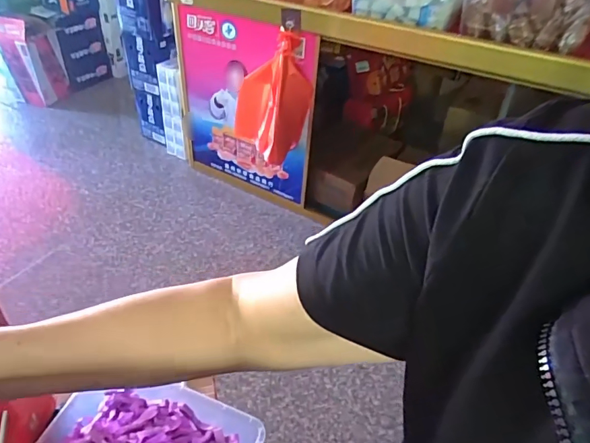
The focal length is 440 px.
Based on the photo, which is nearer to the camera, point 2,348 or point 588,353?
point 588,353

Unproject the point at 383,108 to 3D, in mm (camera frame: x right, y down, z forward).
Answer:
(419, -539, 2157)

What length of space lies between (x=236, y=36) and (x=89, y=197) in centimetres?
89.3

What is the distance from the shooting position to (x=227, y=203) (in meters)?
1.794

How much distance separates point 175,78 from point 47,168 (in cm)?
71.3

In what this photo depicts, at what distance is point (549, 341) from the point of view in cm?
19.3

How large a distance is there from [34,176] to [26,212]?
0.249 metres

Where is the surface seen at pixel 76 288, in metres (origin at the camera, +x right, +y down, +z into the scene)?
(-0.715, 0.220, 1.394)

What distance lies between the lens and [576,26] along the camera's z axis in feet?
3.444

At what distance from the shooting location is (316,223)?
1735mm

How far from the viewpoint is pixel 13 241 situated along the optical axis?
1.524m

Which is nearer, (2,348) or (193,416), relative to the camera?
(2,348)

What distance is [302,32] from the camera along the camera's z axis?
4.340 ft

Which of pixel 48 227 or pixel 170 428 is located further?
pixel 48 227

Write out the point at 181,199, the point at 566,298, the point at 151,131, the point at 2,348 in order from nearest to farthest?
the point at 566,298, the point at 2,348, the point at 181,199, the point at 151,131

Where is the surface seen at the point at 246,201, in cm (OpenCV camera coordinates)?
(-20.2, -8.1, 182.2)

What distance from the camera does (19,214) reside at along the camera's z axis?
1653 millimetres

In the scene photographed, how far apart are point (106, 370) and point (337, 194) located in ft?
5.010

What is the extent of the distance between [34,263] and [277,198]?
0.913 metres

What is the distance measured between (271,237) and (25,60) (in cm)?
175.0

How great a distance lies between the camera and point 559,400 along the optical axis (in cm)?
17.5

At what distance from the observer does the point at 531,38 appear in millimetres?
1100

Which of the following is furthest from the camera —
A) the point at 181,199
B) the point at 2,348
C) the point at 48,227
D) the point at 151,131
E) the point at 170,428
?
the point at 151,131
